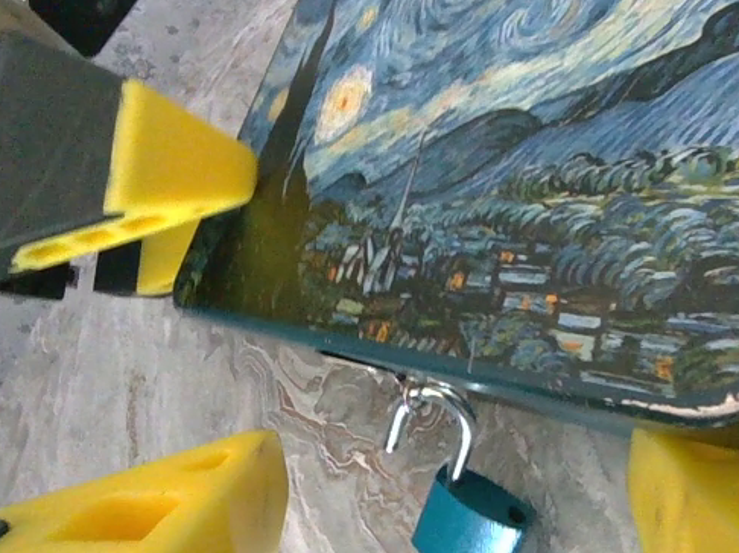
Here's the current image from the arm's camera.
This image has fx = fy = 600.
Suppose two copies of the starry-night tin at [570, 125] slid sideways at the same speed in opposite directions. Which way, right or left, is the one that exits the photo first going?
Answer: right
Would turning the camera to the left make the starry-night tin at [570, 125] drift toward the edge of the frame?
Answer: yes
